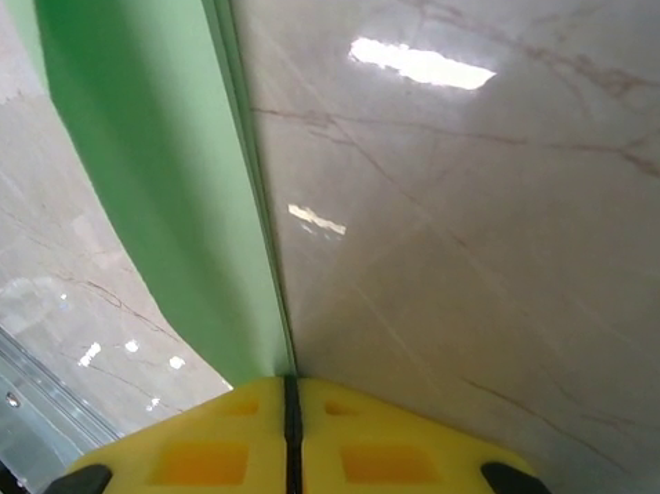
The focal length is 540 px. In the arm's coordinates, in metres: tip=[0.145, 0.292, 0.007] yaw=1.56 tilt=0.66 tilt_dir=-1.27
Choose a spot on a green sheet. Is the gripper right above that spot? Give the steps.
Green sheet: pixel (142, 145)
Going straight down, the gripper lands at: (303, 396)
Error right in the image ≈ -0.025 m
Error up in the image ≈ 0.044 m
Image right, in the arm's axes = (cos(yaw), sin(yaw)) = (cos(1.56), sin(1.56)) = (0.011, 1.000)
Image up, in the arm's axes = (-sin(yaw), cos(yaw)) = (-1.000, 0.011)
Move = error right × image right + error up × image up = -0.025 × (0.011, 1.000) + 0.044 × (-1.000, 0.011) = (-0.044, -0.025) m
Goal = tip + move = (0.145, 0.292) + (-0.044, -0.025) = (0.101, 0.267) m
Length of the move = √((-0.044)² + (-0.025)²) = 0.051 m
Lined up (within 0.02 m)? 0.051 ≥ 0.02, so no
